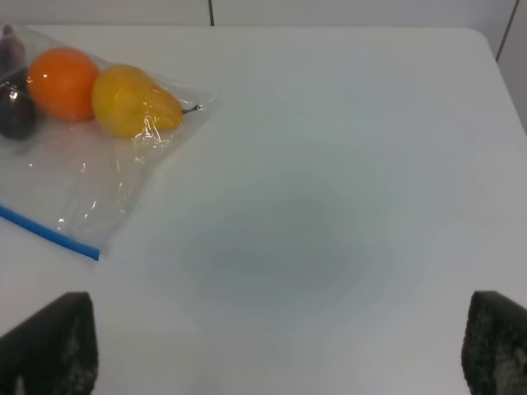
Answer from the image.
The gripper's remaining advance to be level with the blue zip strip is 31.4 centimetres.
Measured along the approach axis, the fingertips are short of the yellow produce by 39.1 centimetres.
For alignment with the yellow produce, the direction of travel is left.
Compared with the fingertips, the blue zip strip sits off to the side by 17.9 centimetres to the left.
